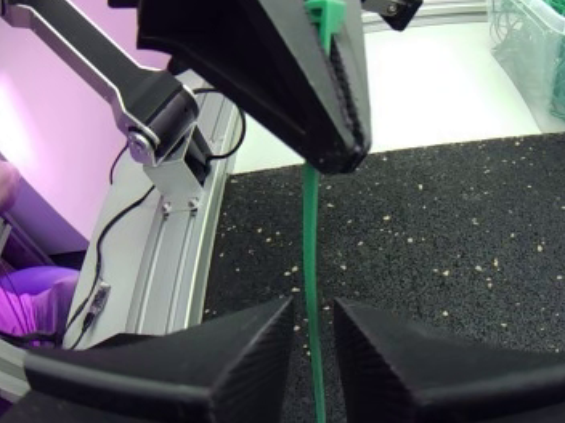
Would you say the point at (394, 241) lies more than 0.6 m from where the camera is?
a. Yes b. No
Answer: b. No
Which one is more in the foreground, the point at (183, 53) or the point at (471, 42)?
a. the point at (471, 42) b. the point at (183, 53)
Answer: b. the point at (183, 53)
Please tell me the depth of the point at (296, 207) as seen from the camera.
a. 0.405 m b. 0.756 m
Answer: a. 0.405 m
Taking 0.2 m as the threshold, is the point at (219, 24) beyond it from the camera?
a. Yes b. No
Answer: b. No
At what distance from the camera does the point at (551, 191) appear?
a. 0.481 m b. 0.205 m c. 0.314 m
Answer: c. 0.314 m
does the camera sit more than 0.2 m from the point at (427, 297)
a. No b. Yes
Answer: b. Yes
I want to know how far the point at (471, 42) is from the point at (394, 241).
a. 0.805 m b. 1.494 m c. 0.434 m
Answer: c. 0.434 m
